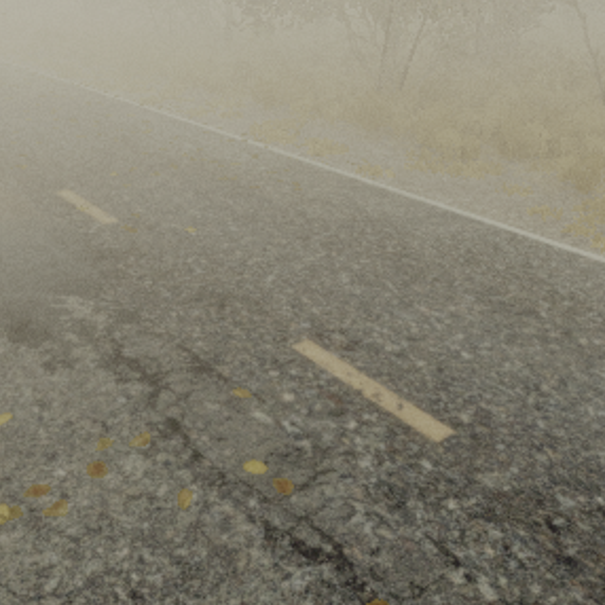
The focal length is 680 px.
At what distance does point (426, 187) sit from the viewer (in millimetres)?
9746

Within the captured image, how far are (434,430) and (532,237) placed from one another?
13.0 feet

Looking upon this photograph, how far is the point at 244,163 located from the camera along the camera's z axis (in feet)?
33.2

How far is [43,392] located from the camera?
487 centimetres

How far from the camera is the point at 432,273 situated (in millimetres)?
6566

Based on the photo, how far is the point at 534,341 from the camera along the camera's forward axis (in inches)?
212

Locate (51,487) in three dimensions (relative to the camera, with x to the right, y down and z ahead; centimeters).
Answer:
(-149, 110, 403)

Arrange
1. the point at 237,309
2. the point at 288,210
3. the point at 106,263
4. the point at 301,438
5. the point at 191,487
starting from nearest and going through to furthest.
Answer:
the point at 191,487 < the point at 301,438 < the point at 237,309 < the point at 106,263 < the point at 288,210

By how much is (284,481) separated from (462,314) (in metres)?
2.53

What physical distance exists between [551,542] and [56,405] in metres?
3.29

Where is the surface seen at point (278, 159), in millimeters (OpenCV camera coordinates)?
(-378, -2199, 10423)

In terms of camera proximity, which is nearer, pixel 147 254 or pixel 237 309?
pixel 237 309

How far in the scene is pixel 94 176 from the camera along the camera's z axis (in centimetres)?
939

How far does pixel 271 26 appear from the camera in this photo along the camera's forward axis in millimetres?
19195

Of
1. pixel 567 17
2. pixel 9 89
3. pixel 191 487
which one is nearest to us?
pixel 191 487

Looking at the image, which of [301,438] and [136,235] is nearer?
[301,438]

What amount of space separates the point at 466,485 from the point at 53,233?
5472 millimetres

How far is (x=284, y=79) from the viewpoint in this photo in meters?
15.1

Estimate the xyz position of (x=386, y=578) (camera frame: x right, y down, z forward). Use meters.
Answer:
(0.42, 1.38, 3.38)

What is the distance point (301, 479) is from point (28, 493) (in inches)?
63.0

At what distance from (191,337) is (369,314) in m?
1.52

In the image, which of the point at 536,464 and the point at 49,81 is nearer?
the point at 536,464

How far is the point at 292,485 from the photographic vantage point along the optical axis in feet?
12.9
